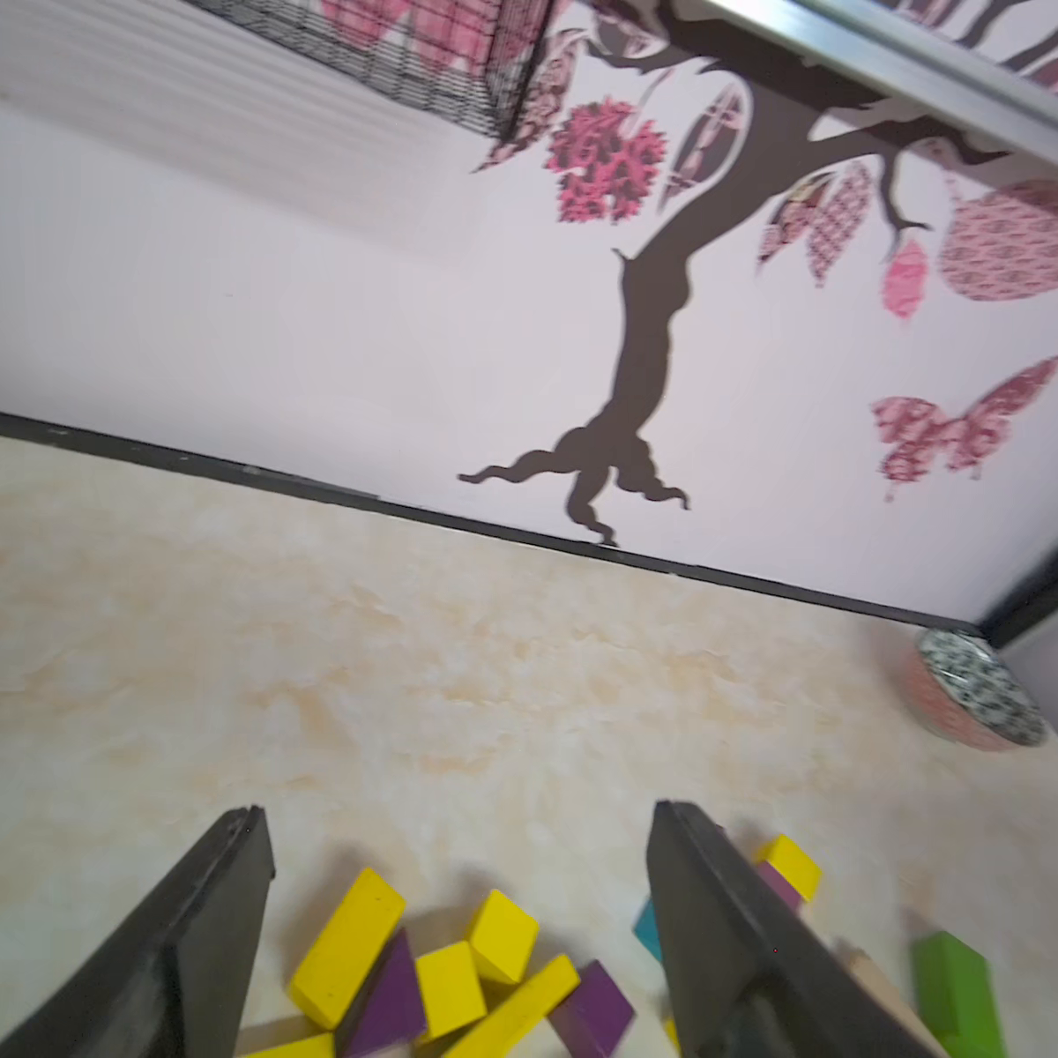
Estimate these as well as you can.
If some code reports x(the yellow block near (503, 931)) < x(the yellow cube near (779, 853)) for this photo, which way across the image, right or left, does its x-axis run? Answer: right
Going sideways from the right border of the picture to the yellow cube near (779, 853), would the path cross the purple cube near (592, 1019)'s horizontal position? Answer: no
